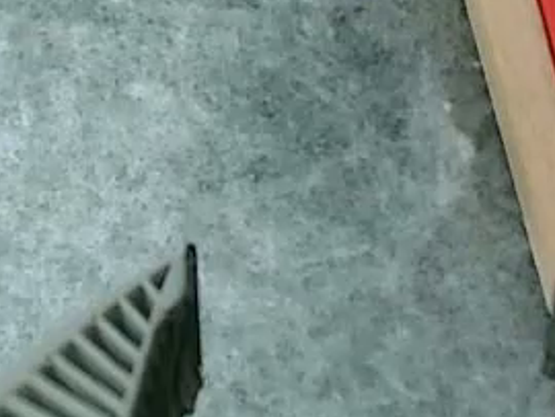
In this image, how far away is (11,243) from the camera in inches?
6.82

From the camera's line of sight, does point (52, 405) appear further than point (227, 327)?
No

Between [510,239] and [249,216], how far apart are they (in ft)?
0.159

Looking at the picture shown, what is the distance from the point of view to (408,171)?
6.69 inches

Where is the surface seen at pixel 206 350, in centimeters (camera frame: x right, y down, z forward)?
(-1.3, 2.6, 17.5)

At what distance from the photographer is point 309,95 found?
168 mm

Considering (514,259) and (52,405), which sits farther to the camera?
(514,259)

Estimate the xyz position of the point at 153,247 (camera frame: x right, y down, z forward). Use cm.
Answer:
(-2.3, 0.7, 17.3)

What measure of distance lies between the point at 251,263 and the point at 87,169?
35mm

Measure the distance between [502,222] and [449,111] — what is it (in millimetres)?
23

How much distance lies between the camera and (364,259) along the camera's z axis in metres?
0.172

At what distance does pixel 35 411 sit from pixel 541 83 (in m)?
0.104

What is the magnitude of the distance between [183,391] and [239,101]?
2.60 inches

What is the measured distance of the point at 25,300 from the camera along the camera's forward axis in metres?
0.175

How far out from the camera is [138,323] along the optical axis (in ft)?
0.366

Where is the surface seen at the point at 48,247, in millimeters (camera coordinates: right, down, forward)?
(-42, 7, 173)

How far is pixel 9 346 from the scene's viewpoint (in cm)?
17.6

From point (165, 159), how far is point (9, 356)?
0.153 feet

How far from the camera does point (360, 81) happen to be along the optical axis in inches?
6.61

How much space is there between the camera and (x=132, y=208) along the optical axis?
0.172 m
